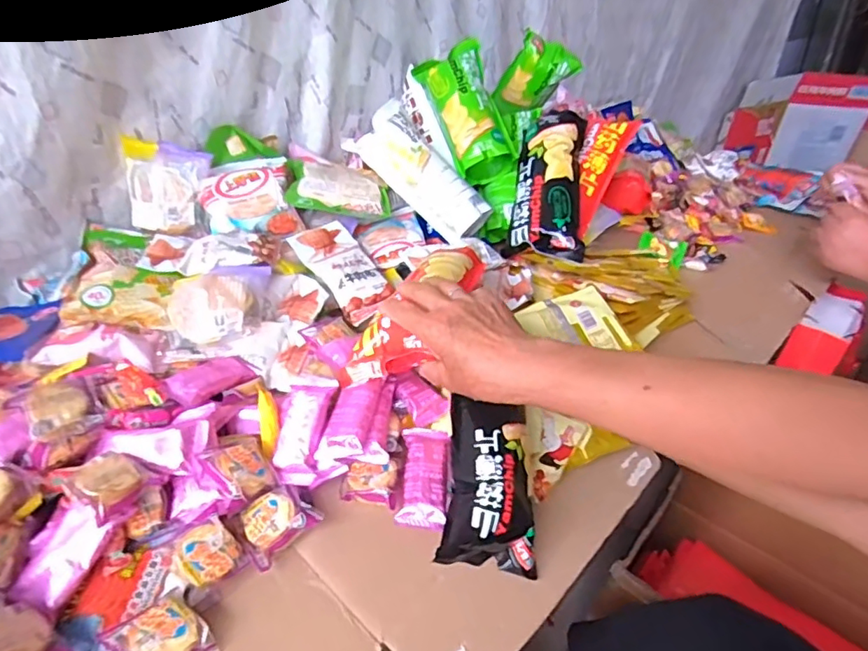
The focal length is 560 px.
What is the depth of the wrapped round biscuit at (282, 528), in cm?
44.0
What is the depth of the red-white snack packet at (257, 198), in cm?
68.1
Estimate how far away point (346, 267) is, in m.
0.639
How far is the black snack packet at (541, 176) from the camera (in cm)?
75.3
